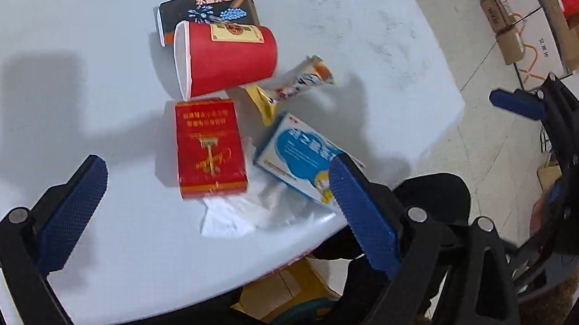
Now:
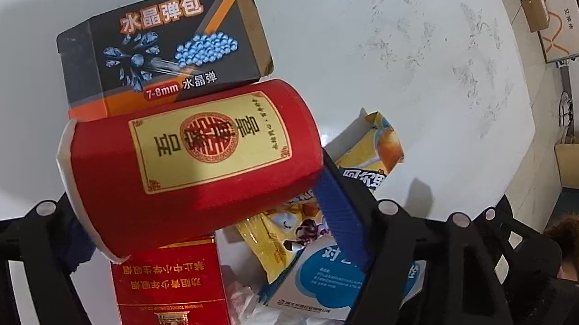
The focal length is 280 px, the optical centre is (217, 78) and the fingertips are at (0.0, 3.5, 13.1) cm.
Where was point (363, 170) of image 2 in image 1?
[305, 74]
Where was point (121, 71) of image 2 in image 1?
[195, 19]
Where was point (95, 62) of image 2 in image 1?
[183, 14]
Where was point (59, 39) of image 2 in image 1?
[162, 5]
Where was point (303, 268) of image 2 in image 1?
[279, 138]
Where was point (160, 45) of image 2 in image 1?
[213, 10]
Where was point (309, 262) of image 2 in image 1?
[282, 134]
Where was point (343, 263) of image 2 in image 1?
[302, 142]
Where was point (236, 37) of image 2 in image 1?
[245, 11]
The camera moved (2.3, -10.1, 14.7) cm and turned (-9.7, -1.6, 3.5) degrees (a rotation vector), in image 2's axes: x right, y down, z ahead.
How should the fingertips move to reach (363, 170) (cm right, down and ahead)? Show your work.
In image 1: (305, 74)
Lens distortion: too large to triangulate
Depth ≈ 12.0 cm
Right of the camera ≈ 7.2 cm
Down from the camera ≈ 4.6 cm
From the fingertips = (right, down, depth) - fingertips = (7.2, 4.6, 12.0) - (0.0, 3.5, 13.1) = (7.2, 1.1, -1.1) cm
Would the fingertips close on that exact spot? no
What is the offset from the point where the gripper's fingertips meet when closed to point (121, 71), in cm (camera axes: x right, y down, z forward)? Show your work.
In image 1: (195, 19)
Lens distortion: small
Corrected for the turn = (195, 19) rotated by (9.7, 1.6, -3.5) degrees = (197, -31)
Shift in y = -31 - 71 = -102 px
Pixels from centre = -31 - 78 = -109 px
Depth = (focal length · move down - pixels from centre · move ahead) / shift = (280 · (-10.1) - (-109) · 14.7) / (-102) = (-2828 - (-1602.3)) / (-102) = -1225.7 / (-102) = 12.0 cm
Right of the camera ≈ -4.3 cm
Down from the camera ≈ -0.3 cm
From the fingertips = (right, down, depth) - fingertips = (-4.3, -0.3, 12.0) - (0.0, 3.5, 13.1) = (-4.3, -3.8, -1.1) cm
Would the fingertips close on that exact spot? no
